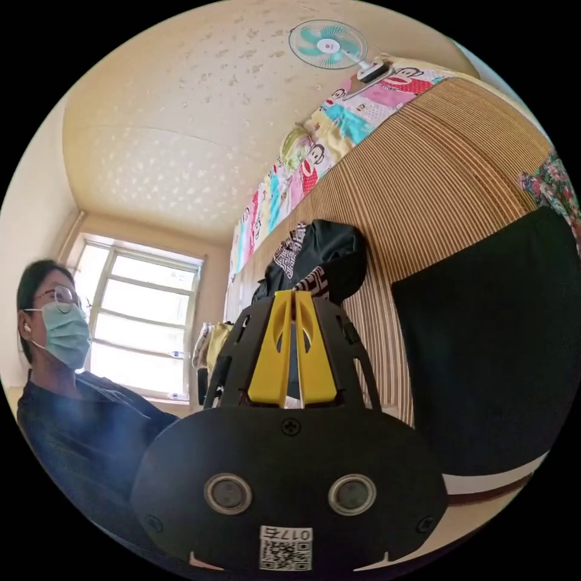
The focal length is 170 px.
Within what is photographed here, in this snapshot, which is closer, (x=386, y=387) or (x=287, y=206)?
(x=386, y=387)

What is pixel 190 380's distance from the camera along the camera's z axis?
1.609m

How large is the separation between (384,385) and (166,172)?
1763 millimetres

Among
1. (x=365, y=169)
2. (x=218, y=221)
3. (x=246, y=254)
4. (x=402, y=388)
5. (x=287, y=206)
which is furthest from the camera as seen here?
(x=218, y=221)

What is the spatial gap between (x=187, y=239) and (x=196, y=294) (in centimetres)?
65.2

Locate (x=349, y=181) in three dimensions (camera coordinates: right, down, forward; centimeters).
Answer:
(15.9, -31.5, 38.9)

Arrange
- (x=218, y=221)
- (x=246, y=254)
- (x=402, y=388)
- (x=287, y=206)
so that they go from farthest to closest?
1. (x=218, y=221)
2. (x=246, y=254)
3. (x=287, y=206)
4. (x=402, y=388)

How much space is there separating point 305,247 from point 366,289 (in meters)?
0.230

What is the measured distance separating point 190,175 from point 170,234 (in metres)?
0.828

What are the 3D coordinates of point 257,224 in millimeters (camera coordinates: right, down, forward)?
(-215, -456, 1017)

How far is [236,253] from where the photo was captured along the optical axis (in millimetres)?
1375

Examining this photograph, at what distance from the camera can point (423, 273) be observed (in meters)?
0.207

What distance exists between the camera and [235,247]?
4.876 ft

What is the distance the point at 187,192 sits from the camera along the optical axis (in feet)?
3.809

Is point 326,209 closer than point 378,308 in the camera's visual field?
No

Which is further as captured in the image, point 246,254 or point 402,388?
point 246,254

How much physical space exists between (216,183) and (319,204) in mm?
1138

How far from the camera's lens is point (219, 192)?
4.010 feet

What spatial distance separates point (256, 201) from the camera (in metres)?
1.169

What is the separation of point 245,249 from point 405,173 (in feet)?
3.559

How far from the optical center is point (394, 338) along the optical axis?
248 mm

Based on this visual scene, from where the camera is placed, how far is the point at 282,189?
802 mm

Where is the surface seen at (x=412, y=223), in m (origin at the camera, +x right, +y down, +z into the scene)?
(0.216, -0.132, 0.243)
